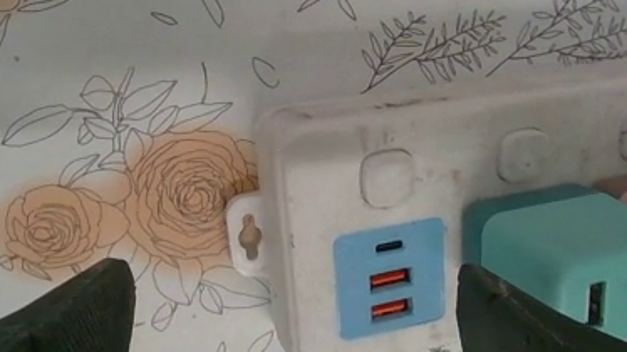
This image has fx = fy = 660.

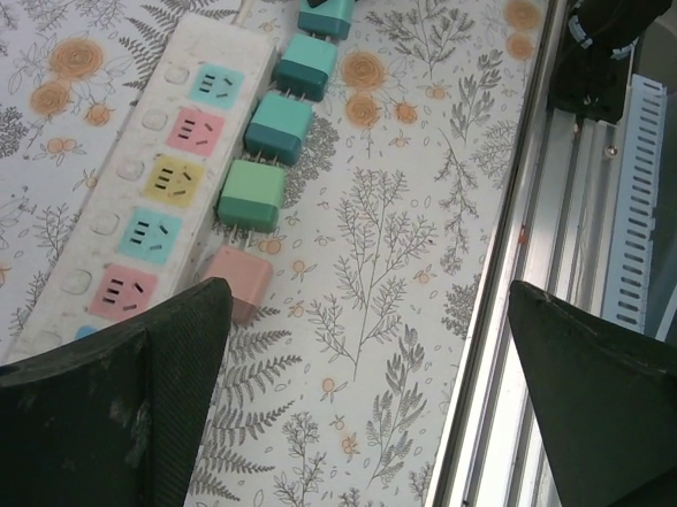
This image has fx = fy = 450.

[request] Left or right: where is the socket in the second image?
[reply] Left.
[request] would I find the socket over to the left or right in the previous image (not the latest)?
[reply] Right.
